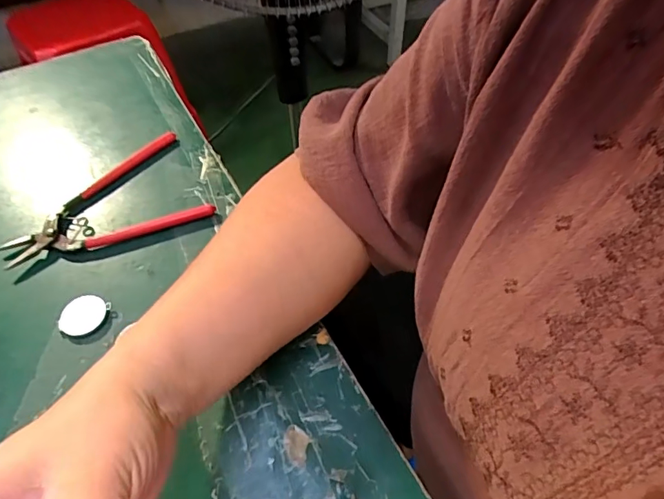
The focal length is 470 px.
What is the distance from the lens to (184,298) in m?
0.242

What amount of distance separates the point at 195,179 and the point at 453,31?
255 millimetres

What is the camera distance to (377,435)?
10.49 inches

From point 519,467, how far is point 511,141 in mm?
141

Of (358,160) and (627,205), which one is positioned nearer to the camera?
(627,205)

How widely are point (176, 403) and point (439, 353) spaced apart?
0.436 feet

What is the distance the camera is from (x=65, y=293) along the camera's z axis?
1.091ft

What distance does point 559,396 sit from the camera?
18.8 cm

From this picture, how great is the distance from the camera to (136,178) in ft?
1.308

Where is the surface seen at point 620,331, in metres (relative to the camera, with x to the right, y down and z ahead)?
(0.107, 0.030, 0.175)

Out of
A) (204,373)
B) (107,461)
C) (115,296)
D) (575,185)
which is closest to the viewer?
(107,461)

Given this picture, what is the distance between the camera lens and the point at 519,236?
206mm

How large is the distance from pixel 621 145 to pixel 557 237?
0.041 m

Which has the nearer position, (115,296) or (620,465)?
(620,465)

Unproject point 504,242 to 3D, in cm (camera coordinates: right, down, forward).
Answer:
(7.7, -0.3, 21.1)

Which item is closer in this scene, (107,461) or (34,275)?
(107,461)

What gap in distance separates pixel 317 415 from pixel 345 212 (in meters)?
0.121

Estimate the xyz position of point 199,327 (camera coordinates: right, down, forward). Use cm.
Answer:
(-6.4, 3.8, 23.2)

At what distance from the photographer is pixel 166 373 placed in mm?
215

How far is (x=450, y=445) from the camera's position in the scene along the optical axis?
0.971ft

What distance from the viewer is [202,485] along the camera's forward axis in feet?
0.836

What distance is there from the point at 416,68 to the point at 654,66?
112 millimetres

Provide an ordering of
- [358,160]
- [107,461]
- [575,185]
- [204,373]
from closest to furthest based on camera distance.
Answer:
[107,461]
[575,185]
[204,373]
[358,160]
